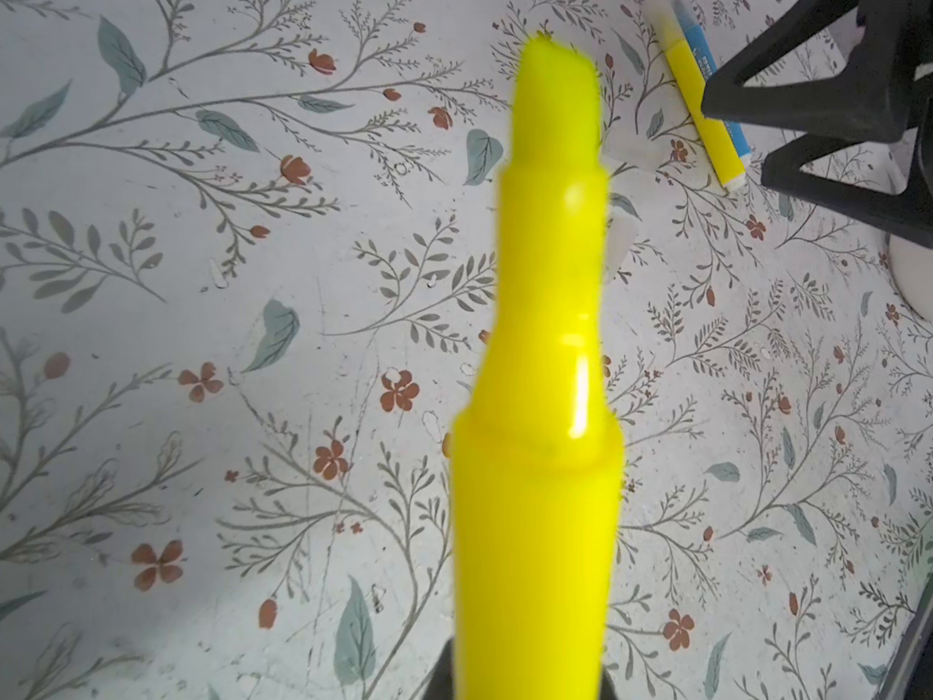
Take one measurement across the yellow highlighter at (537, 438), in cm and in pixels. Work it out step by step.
True size ≈ 1.6 cm
Edges: (452, 438), (623, 438)
Apparent size = 623 - 452 = 171 px
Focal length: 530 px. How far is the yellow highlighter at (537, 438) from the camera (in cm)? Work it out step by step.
Distance = focal length × true size / apparent size = 530 × 1.6 / 171 = 5.0 cm
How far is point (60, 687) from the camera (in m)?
0.142
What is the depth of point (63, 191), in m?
0.169
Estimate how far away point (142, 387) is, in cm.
16.7
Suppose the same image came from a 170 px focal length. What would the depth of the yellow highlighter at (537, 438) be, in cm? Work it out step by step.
Distance = focal length × true size / apparent size = 170 × 1.6 / 171 = 1.6 cm
